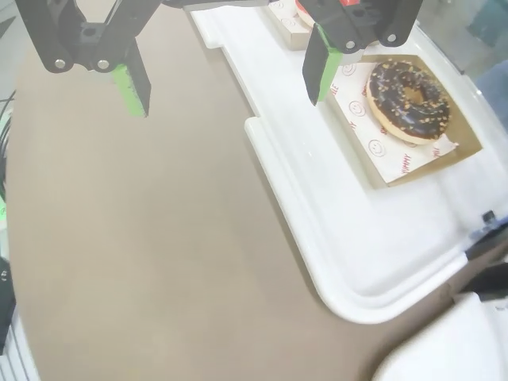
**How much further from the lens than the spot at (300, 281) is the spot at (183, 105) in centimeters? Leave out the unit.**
5.2

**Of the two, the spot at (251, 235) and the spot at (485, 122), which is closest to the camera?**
spot at (251, 235)

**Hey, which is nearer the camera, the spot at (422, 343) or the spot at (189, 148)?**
spot at (422, 343)

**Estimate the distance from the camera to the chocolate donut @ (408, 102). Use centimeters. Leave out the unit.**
23.3

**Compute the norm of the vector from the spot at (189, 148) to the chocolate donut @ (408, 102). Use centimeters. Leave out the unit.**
20.3

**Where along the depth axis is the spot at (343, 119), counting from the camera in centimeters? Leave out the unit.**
24.6

